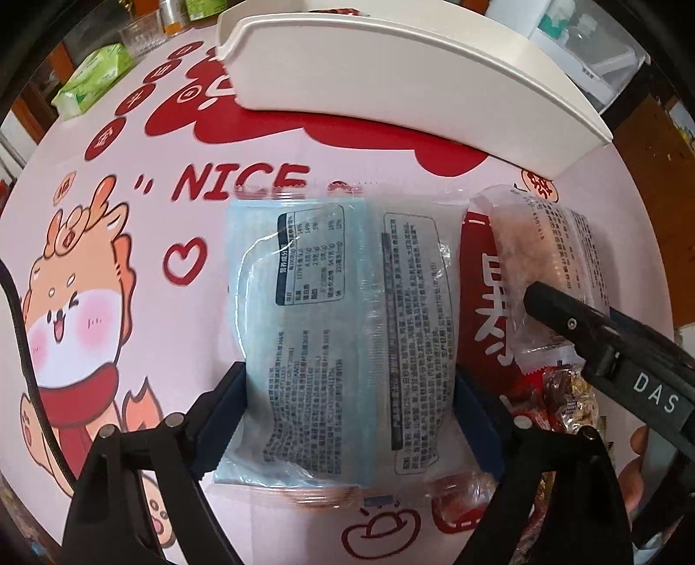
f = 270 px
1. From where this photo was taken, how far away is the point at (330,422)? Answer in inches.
3.6in
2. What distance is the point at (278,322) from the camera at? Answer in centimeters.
10.5cm
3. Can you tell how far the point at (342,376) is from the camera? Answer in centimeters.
9.5cm
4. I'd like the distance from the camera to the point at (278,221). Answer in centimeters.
11.9cm
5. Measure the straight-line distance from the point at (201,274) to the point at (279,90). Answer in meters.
0.136m
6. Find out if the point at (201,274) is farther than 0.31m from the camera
no
